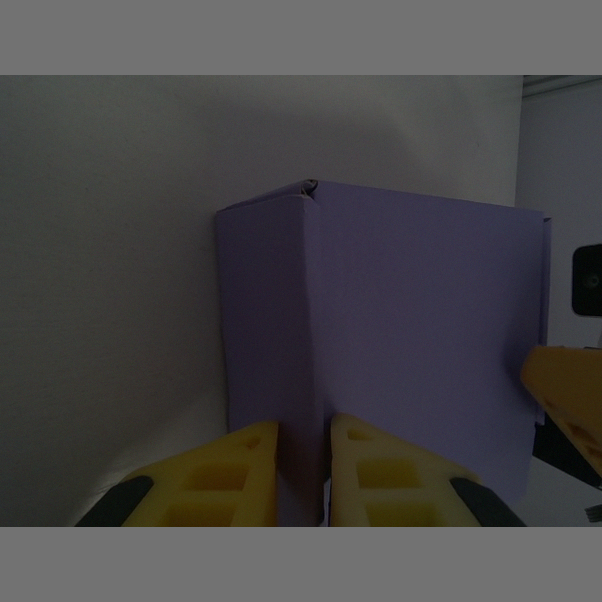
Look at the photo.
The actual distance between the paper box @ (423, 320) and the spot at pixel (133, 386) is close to 0.08 m.
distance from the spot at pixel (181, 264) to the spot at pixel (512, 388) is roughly 0.15 m
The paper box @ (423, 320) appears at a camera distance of 0.12 m.
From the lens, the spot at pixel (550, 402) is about 0.14 m away.
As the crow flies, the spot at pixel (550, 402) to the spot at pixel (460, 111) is 0.27 m.
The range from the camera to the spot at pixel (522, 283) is 0.16 m.
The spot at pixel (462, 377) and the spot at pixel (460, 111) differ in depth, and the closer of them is the spot at pixel (462, 377).
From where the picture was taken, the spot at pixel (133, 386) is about 0.09 m away.
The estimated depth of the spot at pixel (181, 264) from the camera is 0.10 m.
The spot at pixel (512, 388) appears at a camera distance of 0.16 m.
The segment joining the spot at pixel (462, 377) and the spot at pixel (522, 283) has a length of 0.06 m.
